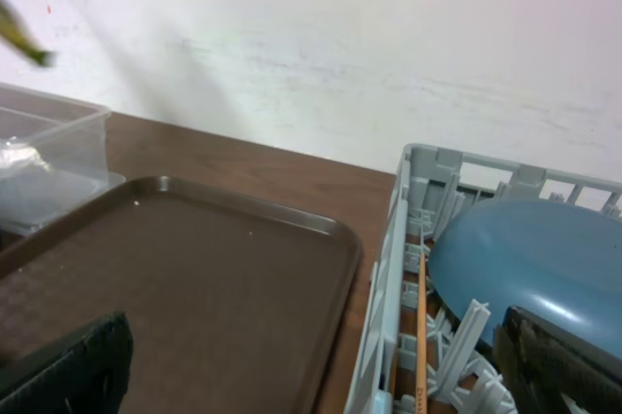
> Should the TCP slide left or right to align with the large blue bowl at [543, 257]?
right
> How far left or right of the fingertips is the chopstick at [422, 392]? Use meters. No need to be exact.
right 0.07
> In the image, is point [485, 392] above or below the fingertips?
Below
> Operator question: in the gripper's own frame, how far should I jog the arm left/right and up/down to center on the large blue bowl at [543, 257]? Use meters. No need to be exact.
right 0.16, down 0.07
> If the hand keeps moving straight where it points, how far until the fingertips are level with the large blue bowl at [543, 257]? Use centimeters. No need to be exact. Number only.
15
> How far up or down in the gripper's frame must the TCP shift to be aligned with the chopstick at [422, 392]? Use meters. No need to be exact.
down 0.14
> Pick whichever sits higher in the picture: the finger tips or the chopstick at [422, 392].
The finger tips
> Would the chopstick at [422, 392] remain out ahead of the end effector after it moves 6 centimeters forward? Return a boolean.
True
